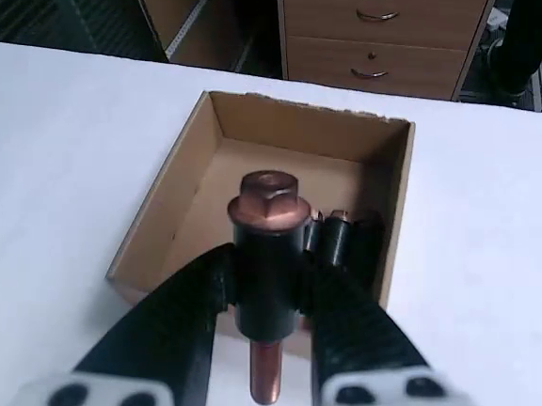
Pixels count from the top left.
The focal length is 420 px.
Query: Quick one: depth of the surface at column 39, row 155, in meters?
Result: 0.366
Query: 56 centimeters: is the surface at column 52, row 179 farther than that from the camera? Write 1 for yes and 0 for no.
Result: 0
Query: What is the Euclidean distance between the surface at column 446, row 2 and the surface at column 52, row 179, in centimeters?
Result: 90.0
